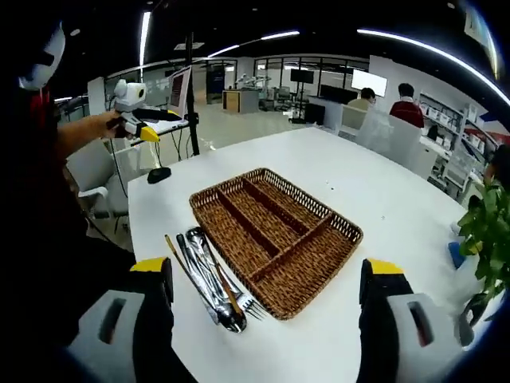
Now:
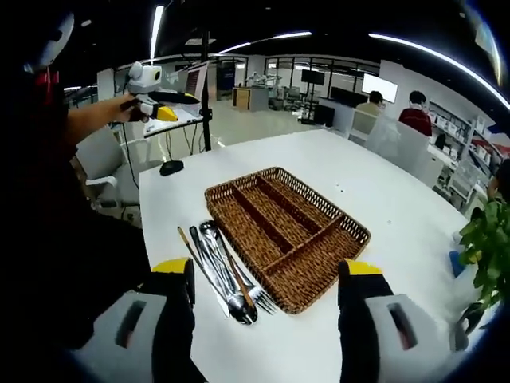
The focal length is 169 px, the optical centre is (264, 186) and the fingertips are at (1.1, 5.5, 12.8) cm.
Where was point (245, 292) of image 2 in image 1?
[233, 299]
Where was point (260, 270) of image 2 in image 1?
[245, 277]
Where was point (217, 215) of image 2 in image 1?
[201, 221]
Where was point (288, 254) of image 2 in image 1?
[275, 258]
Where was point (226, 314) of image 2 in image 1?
[215, 322]
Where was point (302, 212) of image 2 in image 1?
[289, 213]
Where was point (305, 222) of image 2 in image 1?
[293, 223]
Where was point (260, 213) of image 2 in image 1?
[246, 217]
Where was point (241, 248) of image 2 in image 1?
[226, 254]
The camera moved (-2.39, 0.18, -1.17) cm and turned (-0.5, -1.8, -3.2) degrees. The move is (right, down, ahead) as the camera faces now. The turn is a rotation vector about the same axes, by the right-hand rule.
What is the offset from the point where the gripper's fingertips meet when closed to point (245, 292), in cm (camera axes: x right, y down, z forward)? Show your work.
Match in image 1: (233, 299)
Lens distortion: too large to triangulate
Estimated depth ≈ 25.0 cm
Right of the camera ≈ -3.4 cm
Down from the camera ≈ 18.5 cm
From the fingertips = (right, down, depth) - fingertips = (-3.4, 18.5, 25.0) - (1.1, 5.5, 12.8) = (-4.5, 13.0, 12.2) cm
Between the fingers? no
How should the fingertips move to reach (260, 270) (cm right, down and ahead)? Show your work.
Match in image 1: (245, 277)
Lens distortion: too large to triangulate
Estimated depth ≈ 25.5 cm
Right of the camera ≈ -0.8 cm
Down from the camera ≈ 14.1 cm
From the fingertips = (right, down, depth) - fingertips = (-0.8, 14.1, 25.5) - (1.1, 5.5, 12.8) = (-1.9, 8.6, 12.7) cm
Between the fingers? no
